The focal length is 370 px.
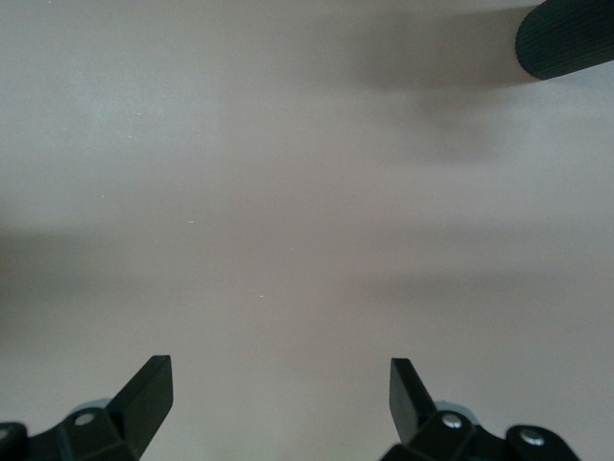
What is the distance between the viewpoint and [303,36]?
19.26 inches

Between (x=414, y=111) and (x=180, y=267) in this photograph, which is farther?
(x=180, y=267)

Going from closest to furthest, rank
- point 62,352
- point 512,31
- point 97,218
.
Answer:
point 512,31
point 97,218
point 62,352

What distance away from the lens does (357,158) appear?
525 mm

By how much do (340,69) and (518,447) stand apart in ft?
1.603

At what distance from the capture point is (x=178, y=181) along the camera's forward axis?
0.530m

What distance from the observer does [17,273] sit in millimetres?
558

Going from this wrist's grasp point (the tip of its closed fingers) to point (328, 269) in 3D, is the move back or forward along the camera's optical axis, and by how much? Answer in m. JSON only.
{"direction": "forward", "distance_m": 0.397}

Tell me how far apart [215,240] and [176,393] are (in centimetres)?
27.1

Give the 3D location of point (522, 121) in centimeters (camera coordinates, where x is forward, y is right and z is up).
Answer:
(51.5, 29.8, 15.5)

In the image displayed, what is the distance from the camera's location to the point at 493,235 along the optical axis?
1.807 ft

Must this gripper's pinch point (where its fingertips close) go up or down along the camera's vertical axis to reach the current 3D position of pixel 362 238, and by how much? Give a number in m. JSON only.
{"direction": "up", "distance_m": 0.050}

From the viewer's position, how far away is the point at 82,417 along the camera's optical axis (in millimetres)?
108

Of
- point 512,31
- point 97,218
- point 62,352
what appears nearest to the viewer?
point 512,31

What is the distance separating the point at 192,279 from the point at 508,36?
55.9 centimetres

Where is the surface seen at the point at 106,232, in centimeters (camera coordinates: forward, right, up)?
(54.5, -29.9, -0.1)

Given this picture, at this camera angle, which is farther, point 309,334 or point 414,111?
point 309,334

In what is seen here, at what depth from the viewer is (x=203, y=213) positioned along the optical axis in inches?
21.27

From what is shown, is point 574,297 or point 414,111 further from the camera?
point 574,297

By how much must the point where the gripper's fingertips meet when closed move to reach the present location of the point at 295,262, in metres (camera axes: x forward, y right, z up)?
(0.394, -0.009, 0.014)

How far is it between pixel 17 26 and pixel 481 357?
2.683 ft

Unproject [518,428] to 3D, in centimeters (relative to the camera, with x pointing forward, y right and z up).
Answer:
(9.8, 5.6, -5.3)

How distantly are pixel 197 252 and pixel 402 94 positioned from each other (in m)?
0.369

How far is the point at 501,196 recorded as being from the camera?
53.8 centimetres

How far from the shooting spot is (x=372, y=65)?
49.8 cm

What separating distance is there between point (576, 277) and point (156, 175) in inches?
25.47

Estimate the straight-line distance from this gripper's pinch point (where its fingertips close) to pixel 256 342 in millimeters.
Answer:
444
